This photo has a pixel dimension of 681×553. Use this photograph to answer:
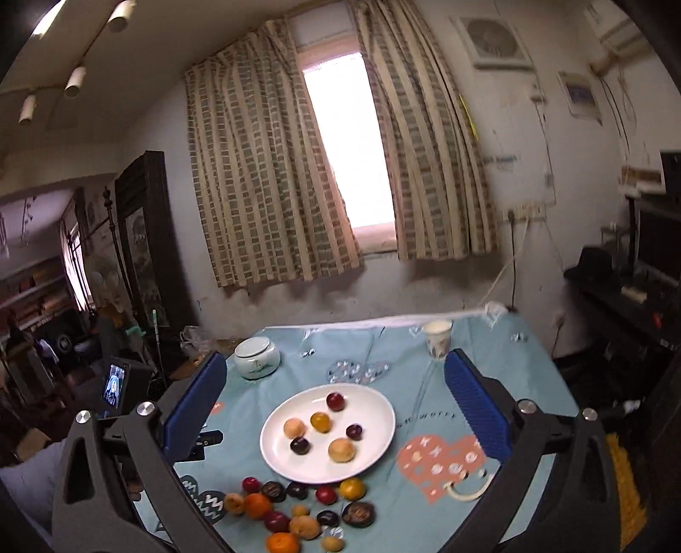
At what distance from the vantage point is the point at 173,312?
1.536 m

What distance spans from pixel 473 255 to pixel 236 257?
1.211 metres

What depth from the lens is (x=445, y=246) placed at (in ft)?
3.249

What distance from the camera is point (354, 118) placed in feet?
3.456

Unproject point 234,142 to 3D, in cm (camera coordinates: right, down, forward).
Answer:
(-55.5, -72.8, 119.6)

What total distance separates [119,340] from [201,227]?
217.1 centimetres

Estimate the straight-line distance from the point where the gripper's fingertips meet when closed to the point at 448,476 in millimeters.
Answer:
346

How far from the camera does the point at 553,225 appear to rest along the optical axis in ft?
3.047

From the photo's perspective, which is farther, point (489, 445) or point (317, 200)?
point (317, 200)

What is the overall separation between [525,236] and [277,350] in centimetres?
116.6

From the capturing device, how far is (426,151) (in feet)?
2.966

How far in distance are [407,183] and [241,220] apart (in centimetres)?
86.7

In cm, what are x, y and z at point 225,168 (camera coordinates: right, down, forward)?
(-61.4, -60.4, 125.7)

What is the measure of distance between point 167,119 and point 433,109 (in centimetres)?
173.3

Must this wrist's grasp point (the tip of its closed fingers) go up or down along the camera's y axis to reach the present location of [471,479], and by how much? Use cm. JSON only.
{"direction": "down", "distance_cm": 26.0}

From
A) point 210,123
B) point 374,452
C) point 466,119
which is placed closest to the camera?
point 374,452

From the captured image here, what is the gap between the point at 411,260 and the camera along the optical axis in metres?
1.204

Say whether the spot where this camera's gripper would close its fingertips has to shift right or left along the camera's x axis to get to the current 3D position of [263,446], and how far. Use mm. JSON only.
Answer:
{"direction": "left", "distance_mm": 136}

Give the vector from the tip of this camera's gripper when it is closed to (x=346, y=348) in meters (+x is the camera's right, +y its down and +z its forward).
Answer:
(0.024, 0.164, 0.601)

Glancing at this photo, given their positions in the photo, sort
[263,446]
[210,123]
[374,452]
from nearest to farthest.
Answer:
[374,452]
[263,446]
[210,123]

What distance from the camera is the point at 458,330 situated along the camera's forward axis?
65.8 cm

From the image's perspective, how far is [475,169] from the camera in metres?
0.883

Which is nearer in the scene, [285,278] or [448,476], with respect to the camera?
[448,476]

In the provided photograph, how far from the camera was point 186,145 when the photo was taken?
52.49 inches

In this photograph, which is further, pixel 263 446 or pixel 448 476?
pixel 263 446

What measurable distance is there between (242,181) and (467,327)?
1247mm

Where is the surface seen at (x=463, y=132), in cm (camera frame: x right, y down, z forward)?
(50.9, -58.9, 85.1)
